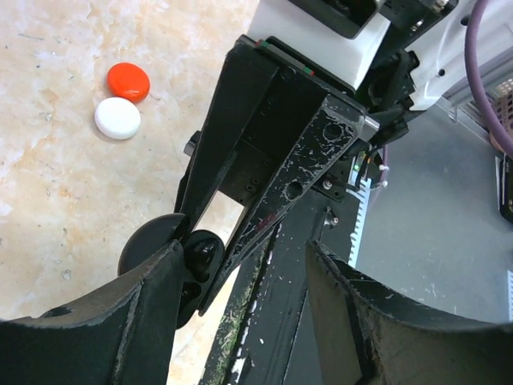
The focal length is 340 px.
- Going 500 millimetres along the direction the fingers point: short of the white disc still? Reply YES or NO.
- NO
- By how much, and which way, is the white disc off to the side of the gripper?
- left: 142 millimetres
